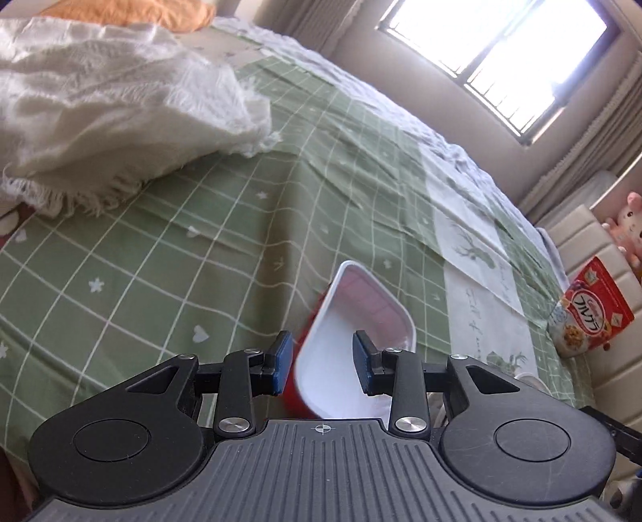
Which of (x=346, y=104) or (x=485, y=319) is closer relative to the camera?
(x=485, y=319)

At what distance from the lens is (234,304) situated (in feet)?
0.838

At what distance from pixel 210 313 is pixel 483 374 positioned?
0.216m

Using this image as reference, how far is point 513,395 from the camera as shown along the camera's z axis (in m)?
0.063

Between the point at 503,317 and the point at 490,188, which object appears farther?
the point at 490,188

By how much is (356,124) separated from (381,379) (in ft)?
2.318

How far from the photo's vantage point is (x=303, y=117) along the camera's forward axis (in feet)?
1.824

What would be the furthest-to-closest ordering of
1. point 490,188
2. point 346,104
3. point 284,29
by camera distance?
1. point 284,29
2. point 490,188
3. point 346,104

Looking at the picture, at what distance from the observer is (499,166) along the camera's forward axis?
1.909m

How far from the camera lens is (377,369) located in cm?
10.1

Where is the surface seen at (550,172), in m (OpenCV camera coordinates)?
(1.728, -0.692, 1.705)

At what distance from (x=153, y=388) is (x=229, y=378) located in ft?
0.080

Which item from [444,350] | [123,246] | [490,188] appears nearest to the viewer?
[123,246]

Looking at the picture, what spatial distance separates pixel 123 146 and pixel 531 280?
3.233 ft

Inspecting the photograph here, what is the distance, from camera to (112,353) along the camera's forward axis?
175mm

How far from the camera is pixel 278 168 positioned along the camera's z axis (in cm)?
38.6

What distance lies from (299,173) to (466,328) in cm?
33.7

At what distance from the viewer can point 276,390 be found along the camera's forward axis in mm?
97

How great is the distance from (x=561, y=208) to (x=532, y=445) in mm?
2408

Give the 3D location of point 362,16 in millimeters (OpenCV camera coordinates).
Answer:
(281, -1713, 1536)

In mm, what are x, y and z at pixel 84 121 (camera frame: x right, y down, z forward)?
(-241, -145, 206)

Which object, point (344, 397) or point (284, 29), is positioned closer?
point (344, 397)

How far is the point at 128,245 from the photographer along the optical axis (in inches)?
9.20
